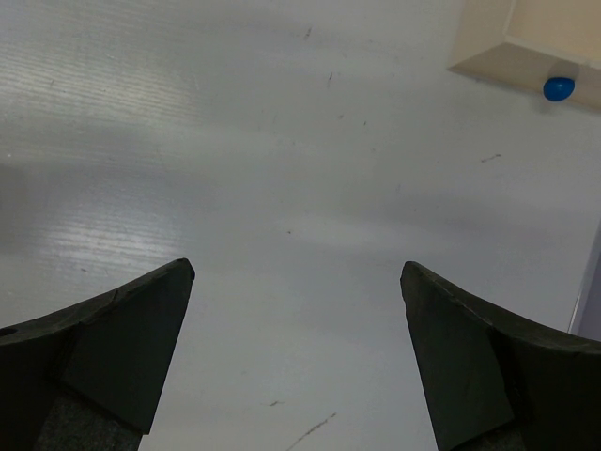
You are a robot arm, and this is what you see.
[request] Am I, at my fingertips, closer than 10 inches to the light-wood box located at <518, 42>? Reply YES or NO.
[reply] YES
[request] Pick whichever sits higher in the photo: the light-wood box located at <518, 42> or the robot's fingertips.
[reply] the light-wood box located at <518, 42>
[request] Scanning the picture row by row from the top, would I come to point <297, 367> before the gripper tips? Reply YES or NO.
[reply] NO
